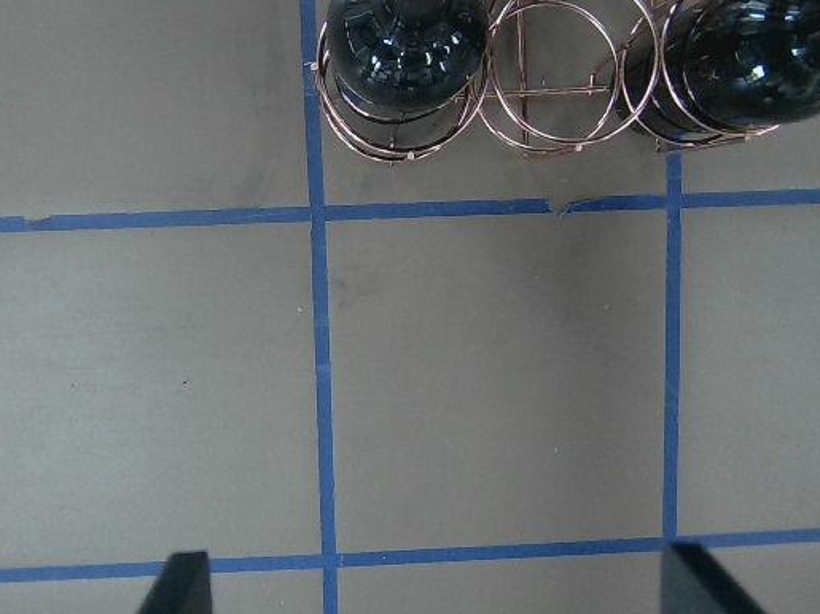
Question: If the end effector travels 20 cm straight along where it's pointed, does it stop short of the bottle at [406, 13]? True or false?
Answer: False.

Question: The bottle at [406, 13] is the target. How far do I shift sideways and vertically to align?
Answer: The move is 0.1 cm left and 15.2 cm up.

